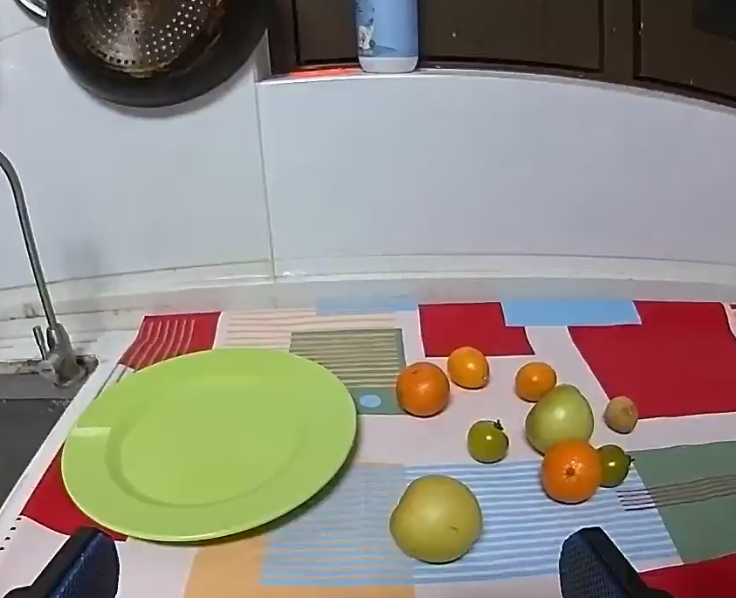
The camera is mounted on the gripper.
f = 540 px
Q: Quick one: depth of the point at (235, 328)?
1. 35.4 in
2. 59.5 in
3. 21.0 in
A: 3.
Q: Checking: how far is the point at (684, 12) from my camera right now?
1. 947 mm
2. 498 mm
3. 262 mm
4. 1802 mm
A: 2.
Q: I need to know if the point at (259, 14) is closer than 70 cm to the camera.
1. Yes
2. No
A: 1.
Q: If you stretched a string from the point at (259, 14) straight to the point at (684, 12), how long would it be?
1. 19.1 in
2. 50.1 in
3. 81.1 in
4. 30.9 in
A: 1.
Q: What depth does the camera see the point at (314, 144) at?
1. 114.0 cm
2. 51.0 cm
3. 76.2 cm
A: 2.
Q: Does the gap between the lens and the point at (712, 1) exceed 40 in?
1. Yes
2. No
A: 2.
